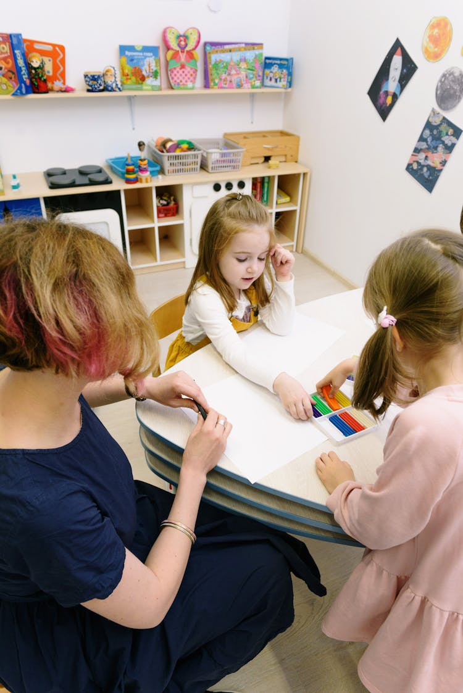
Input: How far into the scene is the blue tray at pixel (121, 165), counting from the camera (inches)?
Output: 118.4
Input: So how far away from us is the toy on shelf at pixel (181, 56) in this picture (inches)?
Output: 115.9
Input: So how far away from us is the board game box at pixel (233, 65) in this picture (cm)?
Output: 305.4
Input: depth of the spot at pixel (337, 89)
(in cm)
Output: 289.0
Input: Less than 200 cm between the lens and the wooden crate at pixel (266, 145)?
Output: nope
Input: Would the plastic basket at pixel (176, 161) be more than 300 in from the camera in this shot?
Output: nope
